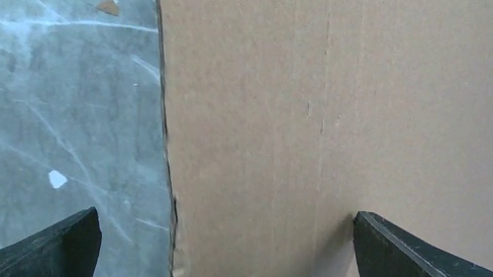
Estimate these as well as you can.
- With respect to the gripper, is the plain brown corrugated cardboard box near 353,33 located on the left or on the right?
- right
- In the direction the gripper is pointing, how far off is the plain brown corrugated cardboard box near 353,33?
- 0.050 m
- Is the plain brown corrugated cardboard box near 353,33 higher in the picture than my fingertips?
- yes
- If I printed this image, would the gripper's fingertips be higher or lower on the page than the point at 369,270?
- higher
